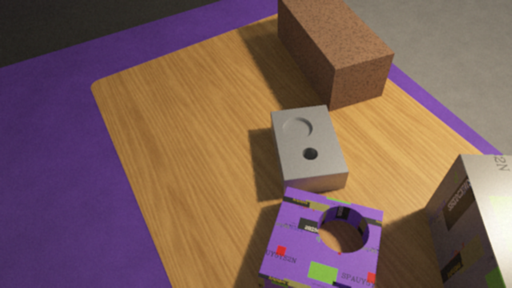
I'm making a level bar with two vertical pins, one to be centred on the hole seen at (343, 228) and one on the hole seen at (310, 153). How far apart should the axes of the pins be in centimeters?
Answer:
Around 10 cm
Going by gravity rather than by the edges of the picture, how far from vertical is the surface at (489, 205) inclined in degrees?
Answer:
Around 90°
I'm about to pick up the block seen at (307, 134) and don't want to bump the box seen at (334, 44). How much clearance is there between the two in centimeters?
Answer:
Around 2 cm
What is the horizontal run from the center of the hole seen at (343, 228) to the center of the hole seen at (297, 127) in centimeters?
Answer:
Around 14 cm
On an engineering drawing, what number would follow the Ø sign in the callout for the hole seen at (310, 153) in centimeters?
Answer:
Around 2 cm
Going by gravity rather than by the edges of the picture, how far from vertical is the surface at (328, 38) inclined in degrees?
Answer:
Around 90°
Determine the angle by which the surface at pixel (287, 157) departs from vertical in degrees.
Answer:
Around 90°
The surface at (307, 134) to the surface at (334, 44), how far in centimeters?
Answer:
Around 13 cm
